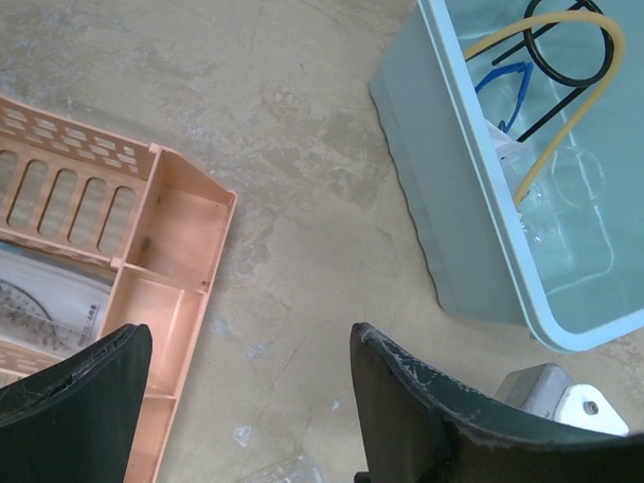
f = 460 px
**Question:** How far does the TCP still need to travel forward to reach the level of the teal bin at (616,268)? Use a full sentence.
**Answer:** In the pointing direction, the distance still to close between the jaws and the teal bin is 19.6 cm.

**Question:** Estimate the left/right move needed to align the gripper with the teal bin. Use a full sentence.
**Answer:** The arm's lateral step to align the jaws with the teal bin is 33.2 cm right.

